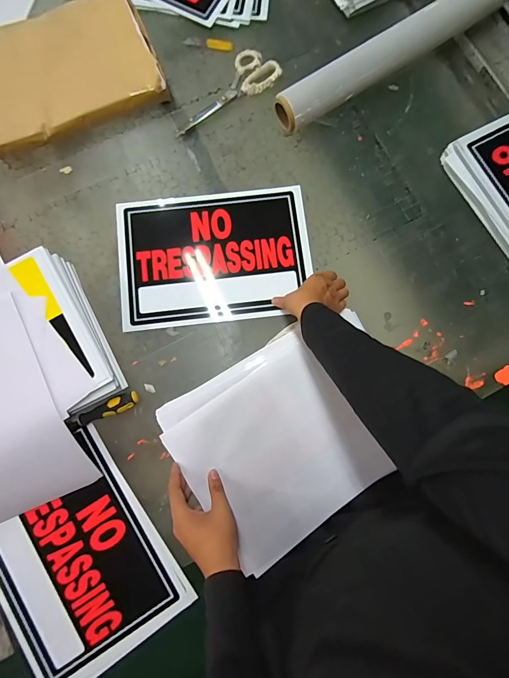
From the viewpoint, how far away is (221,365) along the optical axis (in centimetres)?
62.7

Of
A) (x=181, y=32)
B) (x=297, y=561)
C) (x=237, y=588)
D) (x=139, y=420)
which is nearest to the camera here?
(x=237, y=588)

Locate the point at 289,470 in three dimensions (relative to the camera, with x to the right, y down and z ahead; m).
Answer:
(0.055, 0.206, 0.554)

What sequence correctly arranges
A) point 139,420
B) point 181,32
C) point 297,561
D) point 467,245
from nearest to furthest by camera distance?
point 297,561
point 139,420
point 467,245
point 181,32

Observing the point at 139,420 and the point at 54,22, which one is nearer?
the point at 139,420

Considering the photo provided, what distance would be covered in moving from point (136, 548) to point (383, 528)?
400mm

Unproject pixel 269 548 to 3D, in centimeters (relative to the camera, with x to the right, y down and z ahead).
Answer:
(2.2, 31.6, 53.4)

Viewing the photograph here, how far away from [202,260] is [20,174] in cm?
40.2

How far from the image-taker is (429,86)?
75.3 centimetres

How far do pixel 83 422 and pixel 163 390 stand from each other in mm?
141

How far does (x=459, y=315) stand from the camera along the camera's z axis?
2.153 ft

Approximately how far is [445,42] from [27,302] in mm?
1007

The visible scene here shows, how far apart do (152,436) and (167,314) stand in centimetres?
21.7

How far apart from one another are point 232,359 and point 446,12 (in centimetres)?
80.1

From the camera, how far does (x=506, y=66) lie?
747 mm

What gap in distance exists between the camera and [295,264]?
0.66 m

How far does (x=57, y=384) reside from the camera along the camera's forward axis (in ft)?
1.81

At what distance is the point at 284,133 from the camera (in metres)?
0.71

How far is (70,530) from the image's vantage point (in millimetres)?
578

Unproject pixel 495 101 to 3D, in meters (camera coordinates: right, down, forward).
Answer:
(0.503, -0.496, 0.741)

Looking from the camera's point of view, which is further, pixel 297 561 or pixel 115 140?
pixel 115 140

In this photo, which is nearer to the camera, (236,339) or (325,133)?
(236,339)

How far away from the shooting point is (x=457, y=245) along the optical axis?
26.70 inches
